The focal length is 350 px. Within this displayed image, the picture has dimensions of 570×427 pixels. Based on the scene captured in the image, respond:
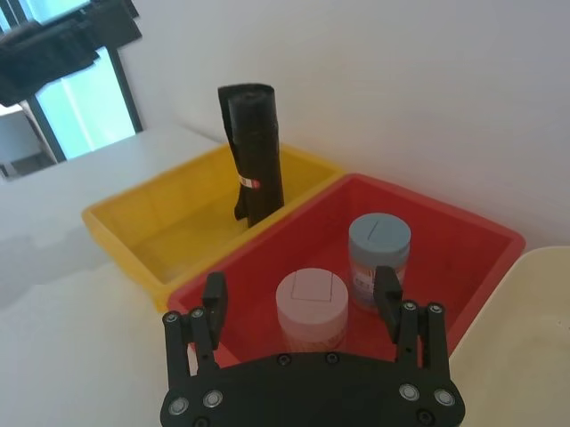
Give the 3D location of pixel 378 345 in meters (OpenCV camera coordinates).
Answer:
(0.076, 0.110, 0.289)

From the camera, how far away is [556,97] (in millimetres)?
262

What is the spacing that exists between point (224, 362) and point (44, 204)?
438 millimetres

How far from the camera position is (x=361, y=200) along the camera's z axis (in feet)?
1.241

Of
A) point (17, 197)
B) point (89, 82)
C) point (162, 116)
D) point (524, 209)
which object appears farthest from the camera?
point (89, 82)

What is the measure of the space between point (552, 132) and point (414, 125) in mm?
118

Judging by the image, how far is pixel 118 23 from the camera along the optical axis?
223mm

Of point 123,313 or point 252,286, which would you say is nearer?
point 252,286

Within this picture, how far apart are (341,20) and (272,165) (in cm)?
16.6

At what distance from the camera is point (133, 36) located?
0.755 ft

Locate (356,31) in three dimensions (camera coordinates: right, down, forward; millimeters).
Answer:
(71, -184, 351)

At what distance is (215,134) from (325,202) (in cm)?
34.9

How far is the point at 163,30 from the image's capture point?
0.595m

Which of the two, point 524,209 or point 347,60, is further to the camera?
point 347,60

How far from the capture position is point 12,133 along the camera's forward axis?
1581 millimetres

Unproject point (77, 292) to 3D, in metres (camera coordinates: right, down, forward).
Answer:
(-0.224, 0.085, 0.370)

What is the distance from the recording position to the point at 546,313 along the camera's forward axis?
0.951ft

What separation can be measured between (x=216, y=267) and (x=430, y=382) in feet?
0.669

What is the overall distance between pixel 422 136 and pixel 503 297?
17.7cm

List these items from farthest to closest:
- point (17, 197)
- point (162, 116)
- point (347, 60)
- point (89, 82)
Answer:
1. point (89, 82)
2. point (162, 116)
3. point (17, 197)
4. point (347, 60)

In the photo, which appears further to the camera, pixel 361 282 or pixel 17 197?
pixel 17 197

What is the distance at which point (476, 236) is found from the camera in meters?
0.304

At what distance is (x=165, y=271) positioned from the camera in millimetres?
384
